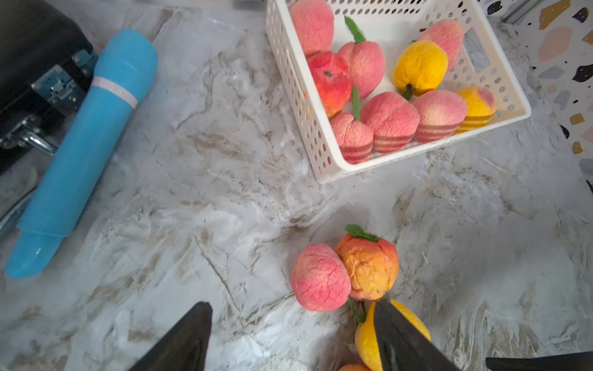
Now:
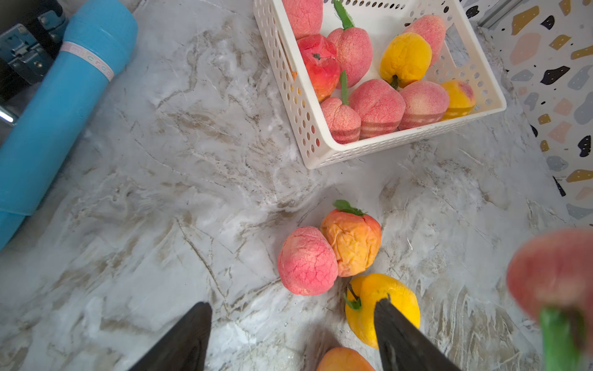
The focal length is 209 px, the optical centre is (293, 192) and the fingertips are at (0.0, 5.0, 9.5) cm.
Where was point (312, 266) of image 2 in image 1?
[325, 285]
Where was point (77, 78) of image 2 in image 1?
[106, 109]
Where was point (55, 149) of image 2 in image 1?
[88, 175]
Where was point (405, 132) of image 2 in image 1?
[419, 148]
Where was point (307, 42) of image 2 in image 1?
[317, 61]
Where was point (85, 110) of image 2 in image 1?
[113, 138]
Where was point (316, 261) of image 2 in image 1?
[328, 280]
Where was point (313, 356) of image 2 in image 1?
[325, 370]
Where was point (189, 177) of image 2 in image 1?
[206, 196]
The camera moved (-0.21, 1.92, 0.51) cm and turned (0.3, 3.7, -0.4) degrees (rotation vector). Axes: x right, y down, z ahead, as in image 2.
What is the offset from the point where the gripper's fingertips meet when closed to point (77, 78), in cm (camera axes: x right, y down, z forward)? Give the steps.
Same point in image 1: (106, 109)
Lens distortion: small
Corrected for the turn = (106, 109) rotated by (-0.3, -3.7, 0.4) degrees = (81, 104)
Parallax in y = 104 − 78 = 26 px
Pixels from centre = 104 − 192 = -88 px
Depth = (focal length × move down − pixels from centre × move ahead) / parallax = (209 × 1.92 − (-88) × 0.51) / 26 = (401.28 − (-44.88)) / 26 = 446.16 / 26 = 17.2 cm
Right of the camera ≈ -17.7 cm
Down from the camera ≈ -8.9 cm
Offset = (right, down, depth) − fingertips = (-17.7, -8.9, 17.2) − (0.0, 5.0, 9.5) = (-17.7, -13.9, 7.7) cm
If I closed now, would that point be between the fingertips? no
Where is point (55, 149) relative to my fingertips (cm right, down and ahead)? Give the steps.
Same point in image 1: (88, 175)
Lens distortion: small
Corrected for the turn = (88, 175) rotated by (-0.3, -3.7, 0.4) degrees = (60, 173)
Parallax in y = 173 − 149 = 24 px
Pixels from centre = 173 − 192 = -19 px
Depth = (focal length × move down − pixels from centre × move ahead) / parallax = (209 × 1.92 − (-19) × 0.51) / 24 = (401.28 − (-9.69)) / 24 = 410.97 / 24 = 17.1 cm
Right of the camera = (x − centre x) × depth / focal length = (55 − 293) × 17.1 / 209 = -19.5 cm
Down from the camera = (y − centre y) × depth / focal length = (149 − 192) × 17.1 / 209 = -3.5 cm
Offset = (right, down, depth) − fingertips = (-19.5, -3.5, 17.1) − (0.0, 5.0, 9.5) = (-19.5, -8.5, 7.6) cm
If I closed now, would that point be between the fingertips? no
